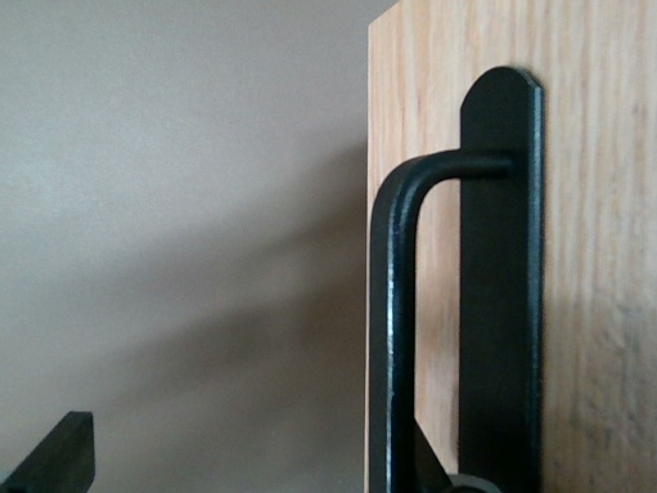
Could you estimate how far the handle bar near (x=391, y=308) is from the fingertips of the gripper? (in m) 0.074 m
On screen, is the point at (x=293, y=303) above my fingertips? yes
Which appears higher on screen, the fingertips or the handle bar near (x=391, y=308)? the handle bar near (x=391, y=308)
